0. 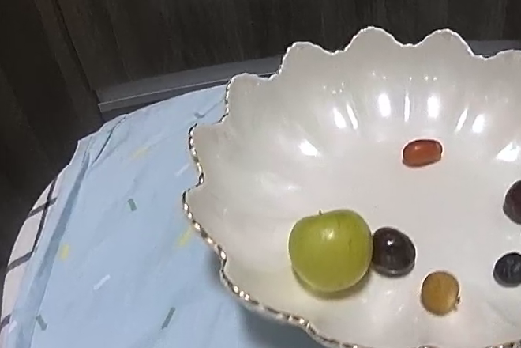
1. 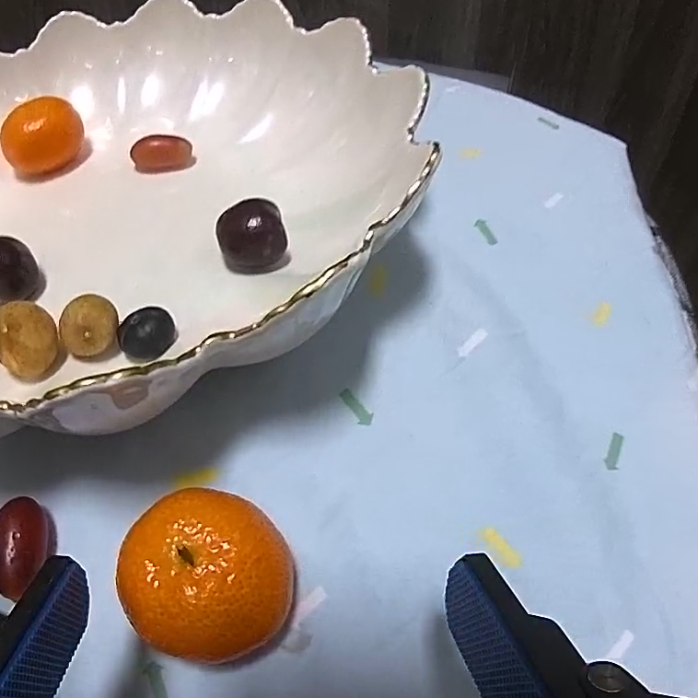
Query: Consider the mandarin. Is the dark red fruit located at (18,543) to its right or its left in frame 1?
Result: left
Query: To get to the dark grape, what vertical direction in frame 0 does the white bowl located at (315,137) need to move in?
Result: down
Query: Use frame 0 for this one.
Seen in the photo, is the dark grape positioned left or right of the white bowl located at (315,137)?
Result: right
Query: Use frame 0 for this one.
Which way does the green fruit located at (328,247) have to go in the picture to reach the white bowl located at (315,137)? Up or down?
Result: up
